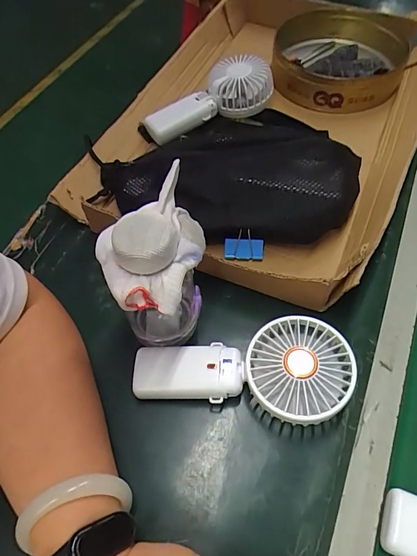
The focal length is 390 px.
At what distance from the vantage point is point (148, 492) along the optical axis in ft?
1.013

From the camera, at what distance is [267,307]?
1.276 ft

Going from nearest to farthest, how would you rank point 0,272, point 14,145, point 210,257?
point 0,272, point 210,257, point 14,145

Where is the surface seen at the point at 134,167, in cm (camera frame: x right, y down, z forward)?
(-8.5, -12.6, 44.1)

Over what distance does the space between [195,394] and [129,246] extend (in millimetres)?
148

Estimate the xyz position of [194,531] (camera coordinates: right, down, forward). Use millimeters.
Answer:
(-11, 195, 298)

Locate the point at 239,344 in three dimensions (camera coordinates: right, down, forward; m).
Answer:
(0.028, 0.059, 0.346)

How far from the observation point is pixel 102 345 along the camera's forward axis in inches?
15.02

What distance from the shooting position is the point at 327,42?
63.3 cm

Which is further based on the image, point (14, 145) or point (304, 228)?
point (14, 145)

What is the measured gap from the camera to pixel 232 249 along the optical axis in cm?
41.8

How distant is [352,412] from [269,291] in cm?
13.2

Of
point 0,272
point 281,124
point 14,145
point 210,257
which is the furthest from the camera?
point 14,145

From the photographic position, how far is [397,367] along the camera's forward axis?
36.8 cm

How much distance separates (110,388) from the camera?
35.5 cm

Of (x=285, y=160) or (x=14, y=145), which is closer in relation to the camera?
(x=285, y=160)

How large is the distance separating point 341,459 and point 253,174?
28.4cm

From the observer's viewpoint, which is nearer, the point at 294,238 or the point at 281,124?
the point at 294,238

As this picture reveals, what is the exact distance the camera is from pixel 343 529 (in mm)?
299

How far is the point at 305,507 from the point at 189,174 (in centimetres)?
32.4

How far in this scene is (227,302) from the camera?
401 millimetres

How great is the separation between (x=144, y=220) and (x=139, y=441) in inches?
7.37

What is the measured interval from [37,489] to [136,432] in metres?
0.091
